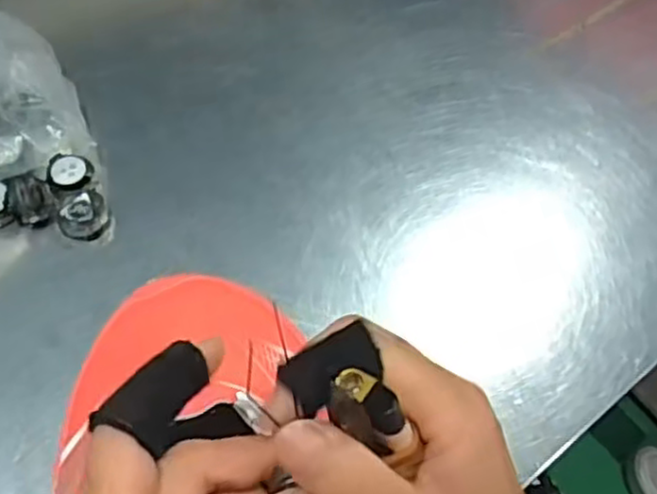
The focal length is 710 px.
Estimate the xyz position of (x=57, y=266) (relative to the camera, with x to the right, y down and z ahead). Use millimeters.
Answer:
(-153, 10, 408)

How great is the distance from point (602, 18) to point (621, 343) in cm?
25.5

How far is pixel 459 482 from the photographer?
24.2 cm

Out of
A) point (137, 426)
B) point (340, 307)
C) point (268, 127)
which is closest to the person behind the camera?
point (137, 426)

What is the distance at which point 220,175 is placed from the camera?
1.460ft

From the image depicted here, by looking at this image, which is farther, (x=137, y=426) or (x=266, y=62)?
(x=266, y=62)

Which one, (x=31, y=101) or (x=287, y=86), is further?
(x=287, y=86)

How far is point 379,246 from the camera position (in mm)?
436

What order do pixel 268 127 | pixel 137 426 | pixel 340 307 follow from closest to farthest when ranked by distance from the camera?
pixel 137 426 < pixel 340 307 < pixel 268 127

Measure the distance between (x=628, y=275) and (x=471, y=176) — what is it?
114 mm

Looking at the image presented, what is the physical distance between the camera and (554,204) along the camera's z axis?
0.46 m

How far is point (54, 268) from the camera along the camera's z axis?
1.336ft

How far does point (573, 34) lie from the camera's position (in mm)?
516

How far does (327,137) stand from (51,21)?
0.684 ft

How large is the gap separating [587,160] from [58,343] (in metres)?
0.34

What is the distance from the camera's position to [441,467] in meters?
0.24

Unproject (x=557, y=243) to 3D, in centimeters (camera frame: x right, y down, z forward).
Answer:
(14.3, -0.3, 44.3)

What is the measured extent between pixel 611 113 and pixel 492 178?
0.359 ft

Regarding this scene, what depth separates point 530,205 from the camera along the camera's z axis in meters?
0.46

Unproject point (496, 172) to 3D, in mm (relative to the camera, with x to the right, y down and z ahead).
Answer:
(112, -50, 466)

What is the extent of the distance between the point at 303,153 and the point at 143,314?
14.4 cm

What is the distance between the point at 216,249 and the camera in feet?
1.38

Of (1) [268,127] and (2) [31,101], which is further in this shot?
(1) [268,127]
